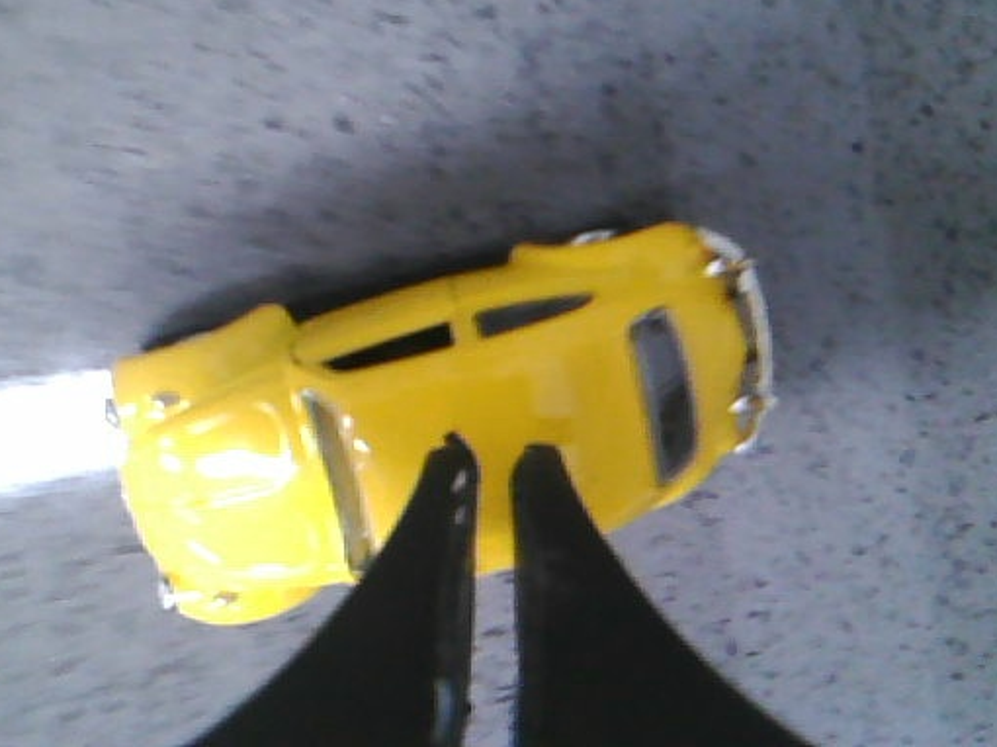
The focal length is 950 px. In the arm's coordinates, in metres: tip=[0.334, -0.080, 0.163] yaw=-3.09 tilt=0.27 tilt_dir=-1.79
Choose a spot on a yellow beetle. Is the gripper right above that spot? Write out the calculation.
Yellow beetle: pixel (278, 435)
Going straight down, the gripper lands at: (463, 402)
Error right in the picture ≈ -0.029 m
Error up in the picture ≈ 0.005 m (measured in the arm's xy plane; from this camera angle, the point appears below the landing spot)
Picture right, in the arm's axes = (cos(yaw), sin(yaw)) = (cos(-3.09), sin(-3.09)) = (-0.999, -0.052)
Picture up, in the arm's axes = (-sin(yaw), cos(yaw)) = (0.052, -0.999)
Move = error right × picture right + error up × picture up = -0.029 × (-0.999, -0.052) + 0.005 × (0.052, -0.999) = (0.029, -0.003) m
Goal = tip + move = (0.334, -0.080) + (0.029, -0.003) = (0.363, -0.083) m
Length of the move = √(0.029² + (-0.003)²) = 0.029 m
Lined up (within 0.02 m)? 0.029 ≥ 0.02, so no
